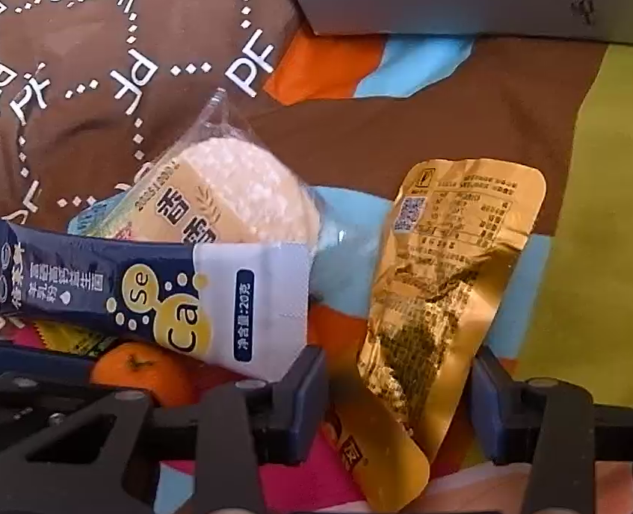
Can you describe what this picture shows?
A dark two-fingered gripper is held over several packaged snacks and an orange fruit lying on a colorful patterned cloth.

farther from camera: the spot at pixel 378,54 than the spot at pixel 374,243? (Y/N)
Y.

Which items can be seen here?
A gold foil packet, a blue and white packet, a round snack in a clear wrapper, an orange fruit, part of a yellow wrapper, a gray object at the top edge and a gripper.

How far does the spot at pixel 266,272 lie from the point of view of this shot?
Roughly 16.4 centimetres.

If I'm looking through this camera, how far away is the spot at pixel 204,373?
Roughly 18.2 centimetres.

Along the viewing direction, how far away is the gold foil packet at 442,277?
Roughly 13.6 centimetres.

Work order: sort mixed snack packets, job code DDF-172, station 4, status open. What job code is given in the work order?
DDF-172

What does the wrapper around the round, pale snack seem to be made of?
It looks like thin, clear plastic.

